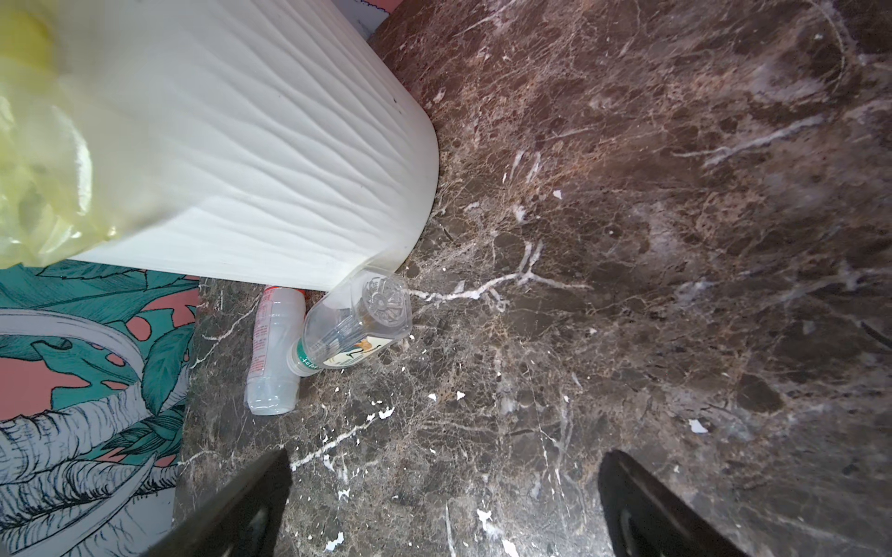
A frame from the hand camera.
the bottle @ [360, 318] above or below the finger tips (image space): above
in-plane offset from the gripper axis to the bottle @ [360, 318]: left by 66 mm / down by 45 mm
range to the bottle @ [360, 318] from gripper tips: 169 mm
